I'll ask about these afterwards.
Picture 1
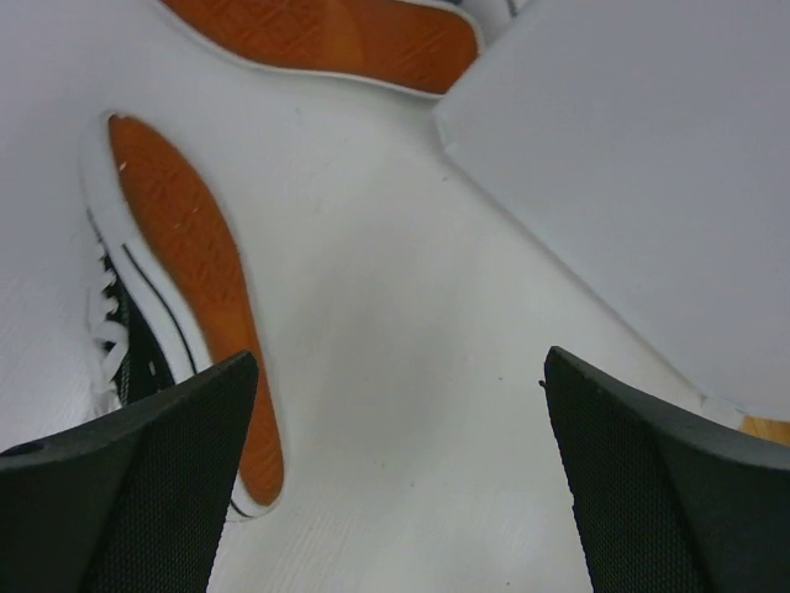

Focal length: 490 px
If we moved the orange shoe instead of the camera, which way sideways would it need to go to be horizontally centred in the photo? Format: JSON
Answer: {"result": "right"}
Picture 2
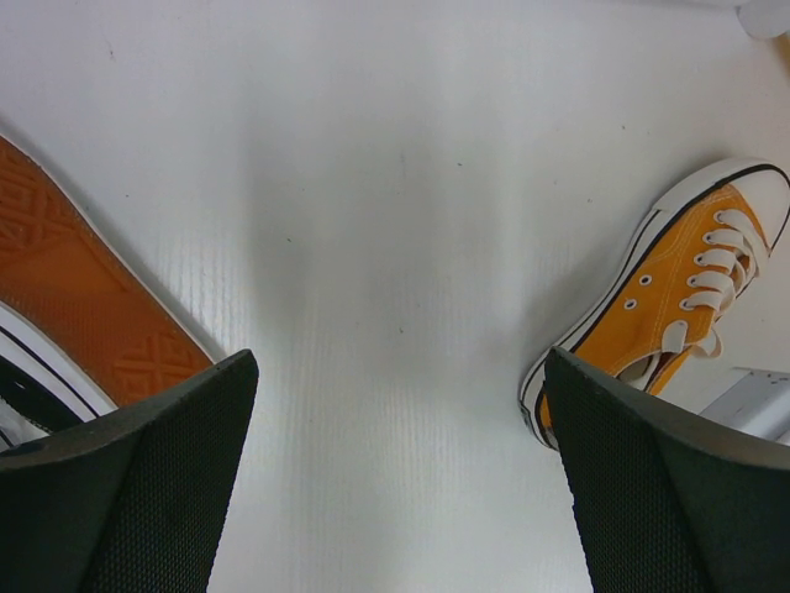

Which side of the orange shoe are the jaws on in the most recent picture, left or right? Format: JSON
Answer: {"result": "left"}
